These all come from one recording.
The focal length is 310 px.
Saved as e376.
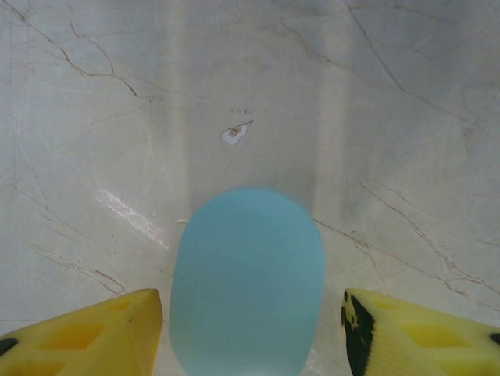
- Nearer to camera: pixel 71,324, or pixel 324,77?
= pixel 71,324
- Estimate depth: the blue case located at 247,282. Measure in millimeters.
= 88
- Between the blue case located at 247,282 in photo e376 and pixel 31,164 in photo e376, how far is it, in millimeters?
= 92
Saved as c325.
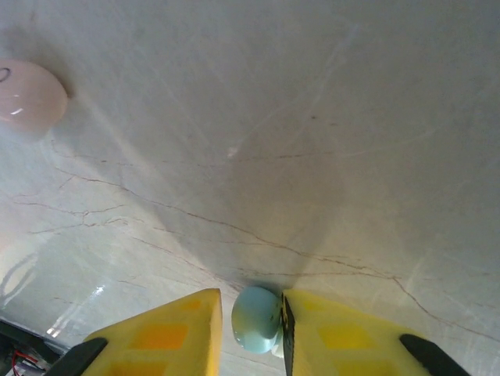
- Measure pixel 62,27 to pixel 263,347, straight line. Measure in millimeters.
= 96
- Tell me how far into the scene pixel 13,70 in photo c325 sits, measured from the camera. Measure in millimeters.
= 67
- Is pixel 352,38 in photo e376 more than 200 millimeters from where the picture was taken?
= no
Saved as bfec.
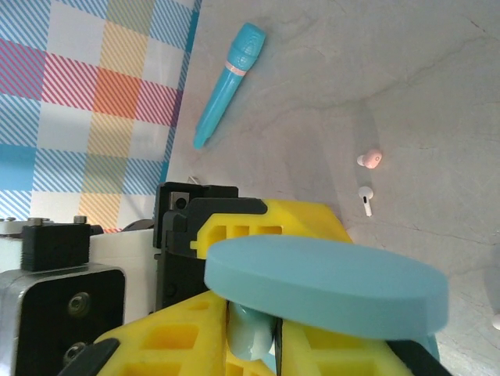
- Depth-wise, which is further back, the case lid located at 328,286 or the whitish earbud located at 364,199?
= whitish earbud
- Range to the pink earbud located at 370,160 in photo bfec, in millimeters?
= 330
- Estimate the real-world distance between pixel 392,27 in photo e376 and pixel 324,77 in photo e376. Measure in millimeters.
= 25
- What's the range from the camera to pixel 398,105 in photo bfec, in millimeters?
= 321
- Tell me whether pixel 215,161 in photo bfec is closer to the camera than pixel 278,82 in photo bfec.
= no
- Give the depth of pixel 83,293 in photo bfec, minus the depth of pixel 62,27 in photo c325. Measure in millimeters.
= 46
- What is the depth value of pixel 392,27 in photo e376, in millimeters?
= 94
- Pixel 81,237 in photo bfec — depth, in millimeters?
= 122
